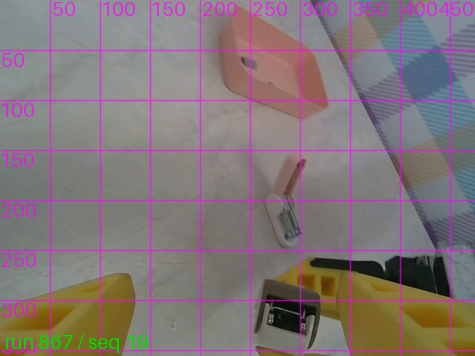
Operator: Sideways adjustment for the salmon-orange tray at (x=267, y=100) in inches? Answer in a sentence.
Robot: Taken left-right from the claw, the salmon-orange tray at (x=267, y=100) is located 2.0 inches to the right.
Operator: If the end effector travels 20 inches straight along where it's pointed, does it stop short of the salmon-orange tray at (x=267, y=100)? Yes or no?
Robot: No
